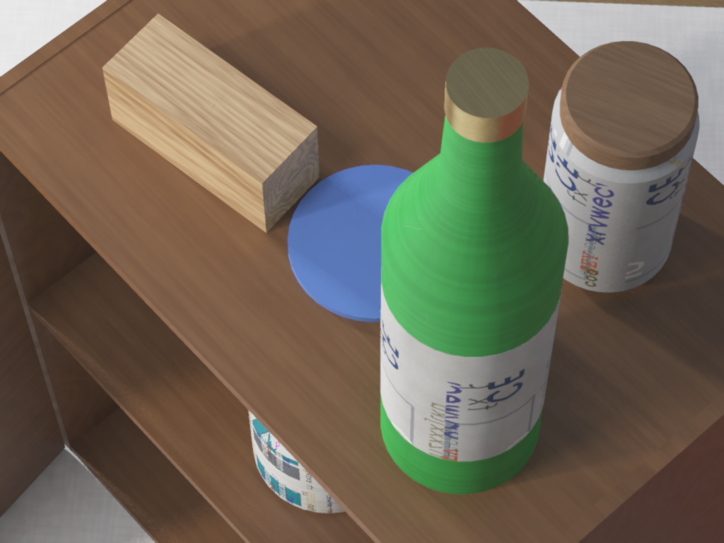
<question>Which is nearer to us in this shot, the bottle @ <470, 290> or point <302, 507>?
[1] point <302, 507> [2] the bottle @ <470, 290></question>
<answer>2</answer>
<question>Which is nearer to us in this shot, the jar @ <621, 161> or point <250, 441>?
[1] the jar @ <621, 161> [2] point <250, 441></question>
<answer>1</answer>
<question>Which is nearer to us in this shot, the block @ <212, 122> or point <102, 404>?
[1] the block @ <212, 122> [2] point <102, 404></question>
<answer>1</answer>
<question>Which is nearer to us in this shot, point <640, 323> or point <80, 450>?
[1] point <640, 323> [2] point <80, 450></question>
<answer>1</answer>
<question>From where this photo was taken, how far away is point <142, 487>?
[1] 0.7 m [2] 1.5 m</question>
<answer>2</answer>
